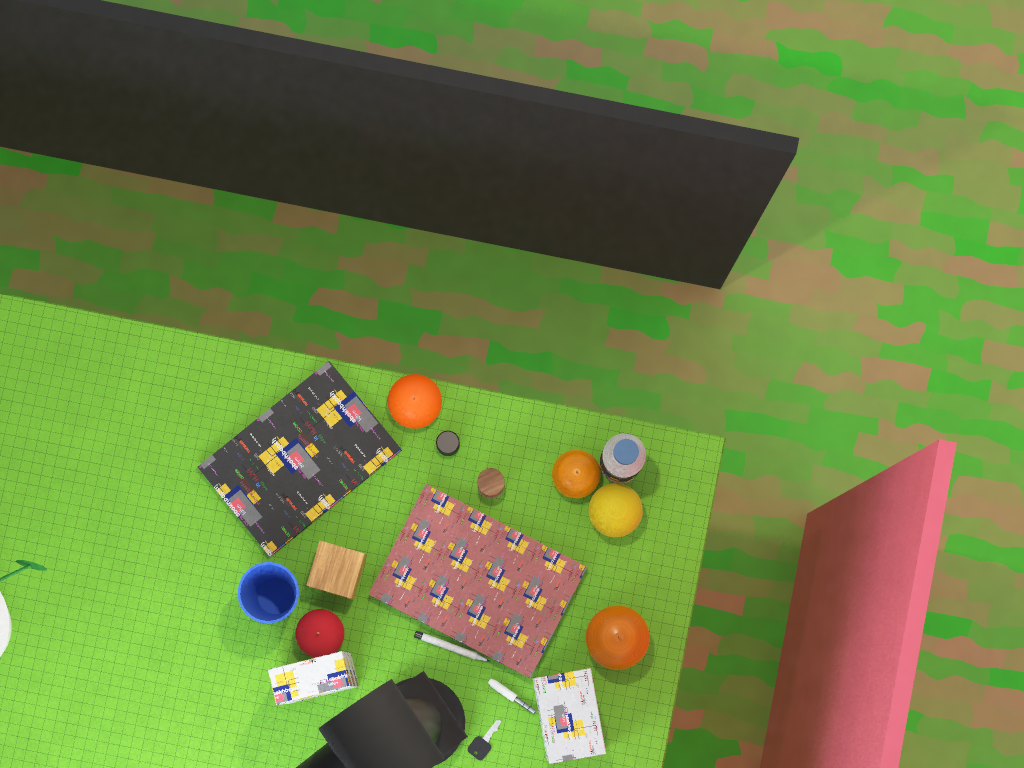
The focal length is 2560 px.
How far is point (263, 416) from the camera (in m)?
3.171
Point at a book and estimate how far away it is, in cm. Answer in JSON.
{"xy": [477, 580], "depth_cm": 314.1}
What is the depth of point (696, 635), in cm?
407.9
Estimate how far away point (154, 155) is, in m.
3.966
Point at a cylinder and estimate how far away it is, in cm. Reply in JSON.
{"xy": [448, 443], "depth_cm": 315.1}
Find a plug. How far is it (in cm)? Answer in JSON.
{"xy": [510, 695], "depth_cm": 313.5}
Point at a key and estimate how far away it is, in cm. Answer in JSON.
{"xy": [482, 743], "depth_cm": 313.5}
